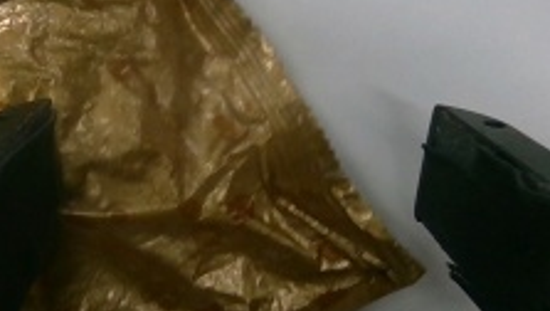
farther object (pixel <20, 132> | pixel <509, 75>) - pixel <509, 75>
farther object (pixel <504, 45> | pixel <43, 48>) - pixel <504, 45>
pixel <265, 218> z-depth - 8.9 cm
straight-line distance pixel <265, 218> to pixel <373, 235> - 1.7 cm
Euclidean pixel <247, 169>–pixel <20, 132> - 3.8 cm
pixel <373, 235> camera distance - 9.0 cm
pixel <247, 169> observed depth - 9.2 cm
